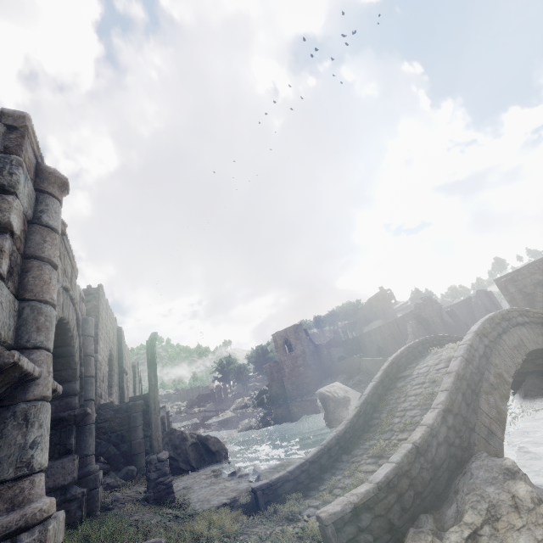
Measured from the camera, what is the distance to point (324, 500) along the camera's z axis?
24.0 ft

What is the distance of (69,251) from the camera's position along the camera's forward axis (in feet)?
22.7

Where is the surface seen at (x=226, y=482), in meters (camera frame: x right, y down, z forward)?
(-1.59, 7.50, 9.66)

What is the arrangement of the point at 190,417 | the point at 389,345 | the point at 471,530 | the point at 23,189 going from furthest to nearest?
the point at 190,417, the point at 389,345, the point at 471,530, the point at 23,189

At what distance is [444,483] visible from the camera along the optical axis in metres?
6.17

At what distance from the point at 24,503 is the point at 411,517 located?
21.7 feet

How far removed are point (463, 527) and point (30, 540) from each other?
6267mm

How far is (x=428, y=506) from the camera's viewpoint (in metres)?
5.79

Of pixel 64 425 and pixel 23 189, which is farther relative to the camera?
pixel 64 425

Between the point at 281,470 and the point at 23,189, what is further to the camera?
the point at 281,470

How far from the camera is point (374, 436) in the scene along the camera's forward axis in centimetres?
913

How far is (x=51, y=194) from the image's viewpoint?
14.7 feet

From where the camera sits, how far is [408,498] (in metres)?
5.70

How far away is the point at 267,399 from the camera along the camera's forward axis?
169 feet

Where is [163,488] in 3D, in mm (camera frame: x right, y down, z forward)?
(-3131, 6275, 7859)

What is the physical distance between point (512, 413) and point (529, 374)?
248 centimetres

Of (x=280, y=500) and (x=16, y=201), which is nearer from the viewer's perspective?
(x=16, y=201)

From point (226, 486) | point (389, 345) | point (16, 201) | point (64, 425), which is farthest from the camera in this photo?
point (389, 345)

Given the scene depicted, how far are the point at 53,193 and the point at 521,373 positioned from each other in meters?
18.9

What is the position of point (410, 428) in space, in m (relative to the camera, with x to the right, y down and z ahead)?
(4.27, 4.82, 8.36)

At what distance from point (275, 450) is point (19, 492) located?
63.5 feet

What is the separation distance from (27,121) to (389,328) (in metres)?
48.5

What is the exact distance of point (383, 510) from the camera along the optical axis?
5.39 meters
